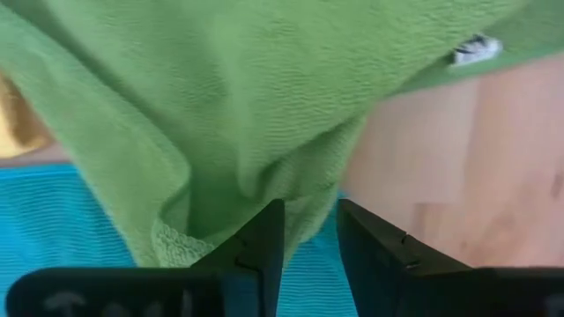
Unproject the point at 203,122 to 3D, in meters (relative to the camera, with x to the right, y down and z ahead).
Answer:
(-0.033, -0.015, 0.116)

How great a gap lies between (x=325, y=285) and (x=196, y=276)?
0.401 ft

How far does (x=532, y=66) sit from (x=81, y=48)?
0.603 ft

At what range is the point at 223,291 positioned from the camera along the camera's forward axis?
3.5 centimetres

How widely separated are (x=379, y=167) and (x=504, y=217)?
0.217 ft

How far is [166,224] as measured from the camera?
0.12 metres

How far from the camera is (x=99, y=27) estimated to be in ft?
0.35

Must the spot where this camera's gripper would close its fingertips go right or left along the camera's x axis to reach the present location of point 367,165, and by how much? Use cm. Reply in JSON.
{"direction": "right", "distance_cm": 2.7}

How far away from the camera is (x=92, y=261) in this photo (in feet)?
0.46

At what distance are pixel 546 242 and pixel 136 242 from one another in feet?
0.63

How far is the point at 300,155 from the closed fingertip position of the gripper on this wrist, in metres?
0.02

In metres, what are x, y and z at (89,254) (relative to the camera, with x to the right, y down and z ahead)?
(-0.096, 0.046, 0.138)

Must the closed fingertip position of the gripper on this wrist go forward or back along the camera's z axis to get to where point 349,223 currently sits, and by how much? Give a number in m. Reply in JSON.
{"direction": "back", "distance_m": 0.022}

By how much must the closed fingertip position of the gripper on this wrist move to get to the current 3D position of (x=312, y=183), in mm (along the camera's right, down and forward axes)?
(1, -9, 5)

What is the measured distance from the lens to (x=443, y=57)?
108 mm

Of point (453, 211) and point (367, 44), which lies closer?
point (367, 44)

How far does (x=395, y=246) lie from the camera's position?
0.07 meters

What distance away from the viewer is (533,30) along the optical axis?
108mm

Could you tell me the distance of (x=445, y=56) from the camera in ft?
0.35

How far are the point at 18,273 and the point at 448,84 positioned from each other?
0.22 metres

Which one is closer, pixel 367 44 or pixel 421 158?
pixel 367 44

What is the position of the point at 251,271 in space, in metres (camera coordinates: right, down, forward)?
(-0.006, 0.022, 0.055)

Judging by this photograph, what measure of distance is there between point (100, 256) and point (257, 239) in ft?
0.36

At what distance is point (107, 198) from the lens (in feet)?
0.39
